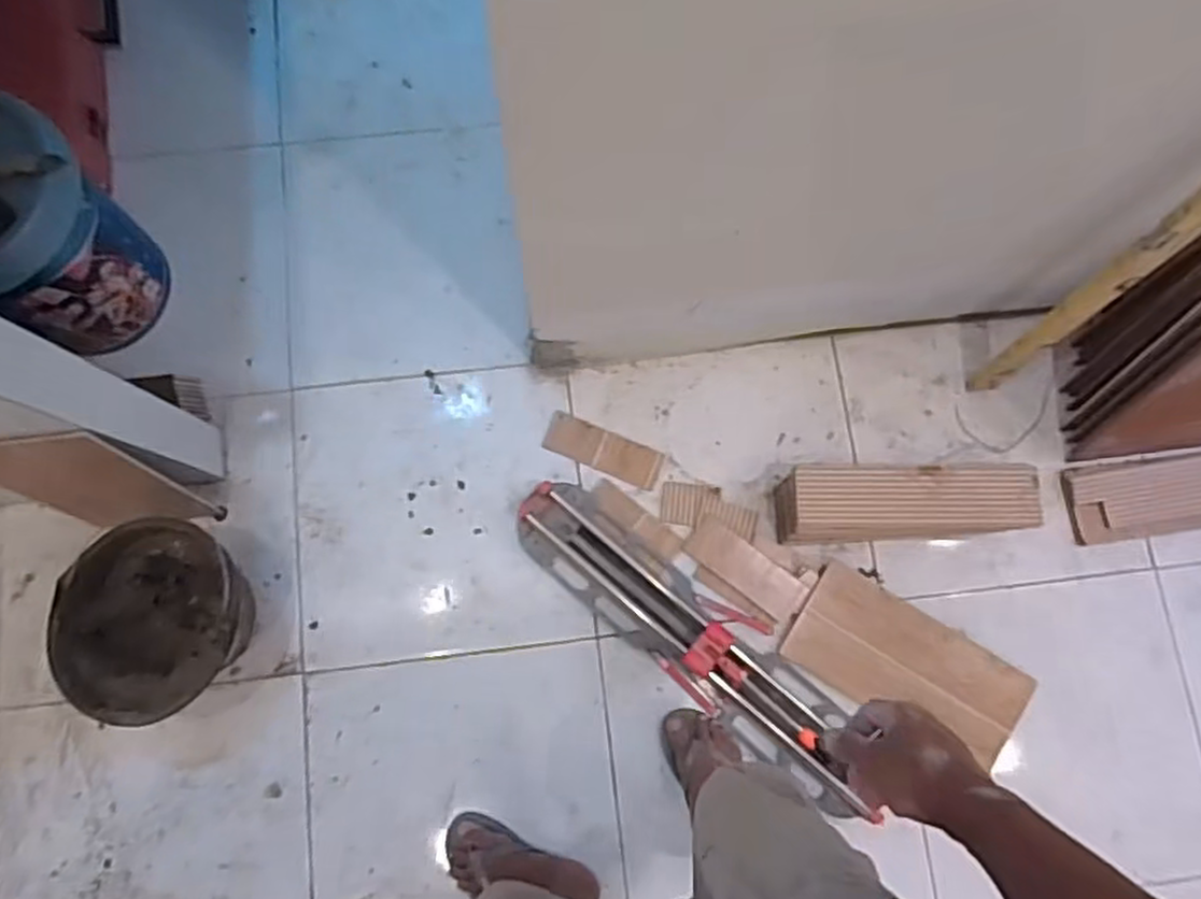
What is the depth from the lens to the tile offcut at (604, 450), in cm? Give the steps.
Edges: (547, 428), (660, 475)
Physical size parallel to the image plane ≈ 22.0 cm
Apparent size = √((660 - 547)² + (475 - 428)²) = 122 px
Focal length ≈ 780 px
Depth = focal length · physical size / apparent size = 780 · 22.0 / 122 = 140.7 cm
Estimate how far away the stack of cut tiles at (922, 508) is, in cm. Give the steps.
Edges: (771, 503), (1040, 500)
Physical size parallel to the image plane ≈ 45.2 cm
Apparent size = √((1040 - 771)² + (503 - 500)²) = 269 px
Depth = focal length · physical size / apparent size = 780 · 45.2 / 269 = 131.1 cm
